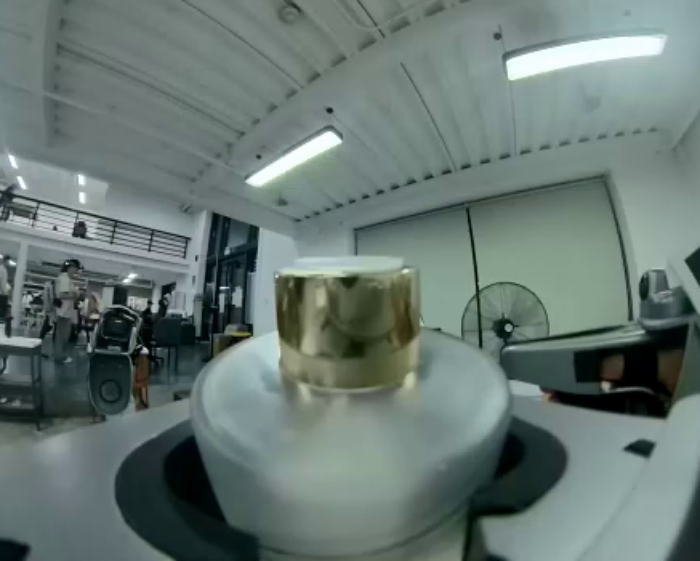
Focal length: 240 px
**Question:** Say which is more distant from the camera: the point at [188, 191] or the point at [521, 153].
**Answer:** The point at [188, 191].

**Question:** i need the depth for the point at [370, 196]
Answer in meters.
**Answer:** Roughly 3.42 m.

**Question:** How far is the point at [428, 127] from me, looking through this camera in meters?
**Answer:** Roughly 2.02 m.

**Question:** Could you tell me how far apart the point at [370, 196] and the point at [431, 180] really are in meters?
**Answer:** Roughly 0.91 m.

**Question:** At what distance from the camera does the point at [431, 180] appear in meters?
**Answer:** Roughly 2.92 m.

**Question:** Check: the point at [236, 207] nearer than 5 m to camera? Reply YES or NO.
**Answer:** YES.

